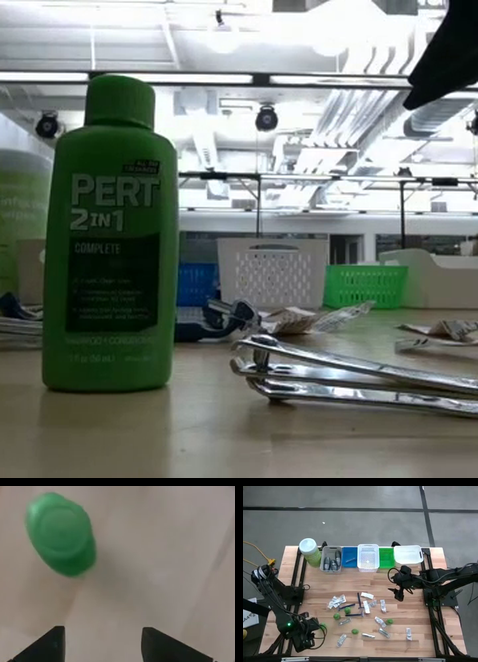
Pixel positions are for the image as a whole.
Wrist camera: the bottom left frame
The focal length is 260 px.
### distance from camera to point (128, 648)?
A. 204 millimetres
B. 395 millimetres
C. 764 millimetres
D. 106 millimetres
A

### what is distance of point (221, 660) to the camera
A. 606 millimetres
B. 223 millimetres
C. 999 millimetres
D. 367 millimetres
B

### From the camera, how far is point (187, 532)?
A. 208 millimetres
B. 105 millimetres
A

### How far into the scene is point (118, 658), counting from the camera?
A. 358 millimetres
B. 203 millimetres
B

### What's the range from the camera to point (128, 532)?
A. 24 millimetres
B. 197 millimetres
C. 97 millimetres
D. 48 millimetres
B

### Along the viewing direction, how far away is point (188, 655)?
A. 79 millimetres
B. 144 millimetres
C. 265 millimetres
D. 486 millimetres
A

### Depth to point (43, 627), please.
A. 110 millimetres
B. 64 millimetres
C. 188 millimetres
C

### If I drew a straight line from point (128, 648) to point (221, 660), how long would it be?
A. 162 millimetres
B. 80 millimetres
B

